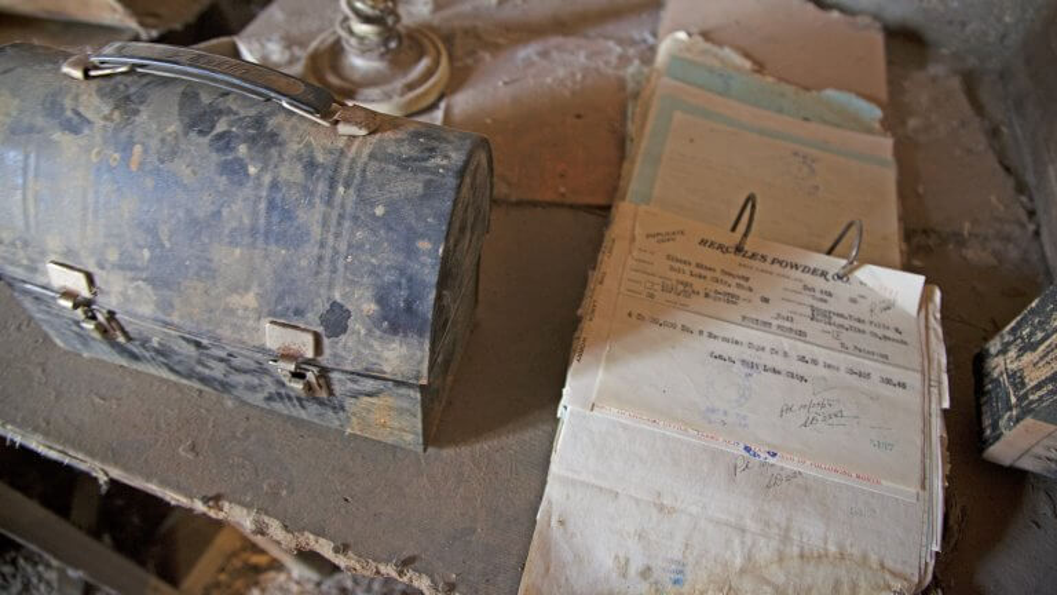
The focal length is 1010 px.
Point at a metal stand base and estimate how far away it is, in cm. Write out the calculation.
Location: (381, 72)
Edges: (304, 69), (447, 75)
Apparent size = sqrt((447 - 304)^2 + (75 - 69)^2) = 143 px
Physical size: about 10.6 cm
Depth = focal length * physical size / apparent size = 1010 * 10.6 / 143 = 74.9 cm
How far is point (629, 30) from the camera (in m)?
0.829
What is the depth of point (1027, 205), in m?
0.743
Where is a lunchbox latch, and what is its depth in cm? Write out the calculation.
Location: (84, 300)
Edges: (50, 262), (120, 342)
Apparent size = sqrt((120 - 50)^2 + (342 - 262)^2) = 106 px
Physical size: about 5.5 cm
Depth = focal length * physical size / apparent size = 1010 * 5.5 / 106 = 52.4 cm
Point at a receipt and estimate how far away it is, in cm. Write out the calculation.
Location: (765, 351)
Edges: (609, 285), (922, 420)
Apparent size = sqrt((922 - 609)^2 + (420 - 285)^2) = 341 px
Physical size: about 20.4 cm
Depth = focal length * physical size / apparent size = 1010 * 20.4 / 341 = 60.4 cm
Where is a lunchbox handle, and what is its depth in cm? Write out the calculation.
Location: (227, 80)
Edges: (70, 58), (379, 116)
Apparent size = sqrt((379 - 70)^2 + (116 - 58)^2) = 314 px
Physical size: about 15.9 cm
Depth = focal length * physical size / apparent size = 1010 * 15.9 / 314 = 51.1 cm
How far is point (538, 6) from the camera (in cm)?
84.4
